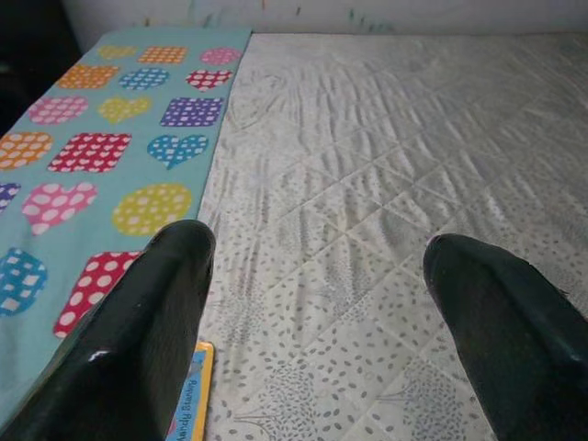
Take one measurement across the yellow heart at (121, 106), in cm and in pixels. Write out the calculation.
Real size ≈ 11.8 cm
Opposite edges: (101, 115), (146, 97)
Apparent size = √((146 - 101)² + (115 - 97)²) = 48 px
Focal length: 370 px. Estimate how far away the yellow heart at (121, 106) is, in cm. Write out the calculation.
Distance = focal length · real size / apparent size = 370 · 11.8 / 48 = 91.0 cm
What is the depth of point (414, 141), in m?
0.802
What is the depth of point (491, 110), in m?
0.913
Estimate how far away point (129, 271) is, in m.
0.074
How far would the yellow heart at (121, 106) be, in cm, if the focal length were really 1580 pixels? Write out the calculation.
Distance = focal length · real size / apparent size = 1580 · 11.8 / 48 = 388.4 cm
